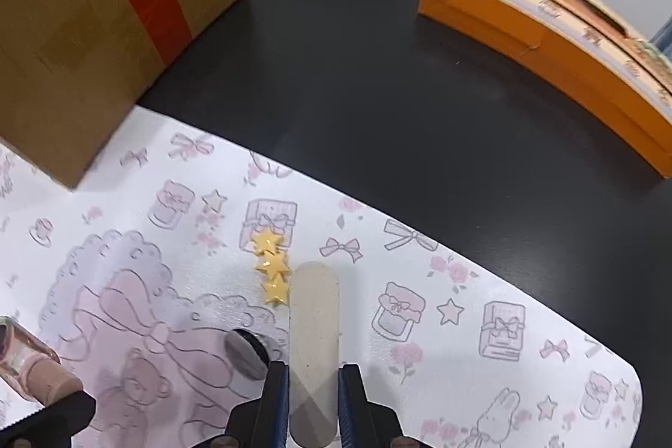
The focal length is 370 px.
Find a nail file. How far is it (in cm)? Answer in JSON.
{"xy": [315, 291], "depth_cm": 12.9}
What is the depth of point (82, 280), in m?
0.267
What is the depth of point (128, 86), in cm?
27.2
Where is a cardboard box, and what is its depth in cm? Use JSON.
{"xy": [47, 23], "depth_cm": 15.9}
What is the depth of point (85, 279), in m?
0.267
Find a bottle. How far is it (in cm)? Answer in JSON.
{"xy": [20, 359], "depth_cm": 12.3}
